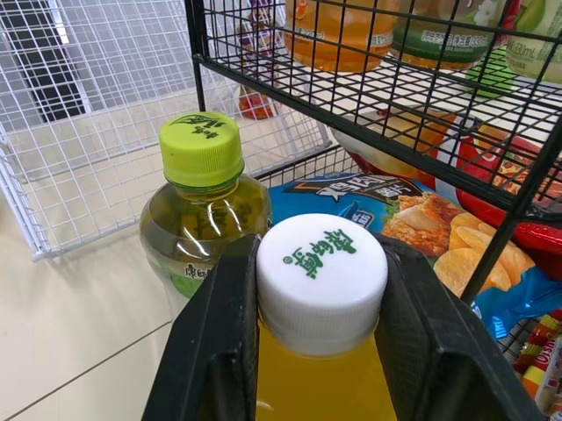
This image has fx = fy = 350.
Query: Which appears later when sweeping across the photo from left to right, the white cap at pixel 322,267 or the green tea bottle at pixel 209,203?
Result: the white cap
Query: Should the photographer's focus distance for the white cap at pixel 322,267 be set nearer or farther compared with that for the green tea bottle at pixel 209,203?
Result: nearer
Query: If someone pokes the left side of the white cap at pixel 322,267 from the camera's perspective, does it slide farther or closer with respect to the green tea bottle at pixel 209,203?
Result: farther
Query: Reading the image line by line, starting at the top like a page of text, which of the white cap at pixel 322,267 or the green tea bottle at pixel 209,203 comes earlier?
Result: the green tea bottle
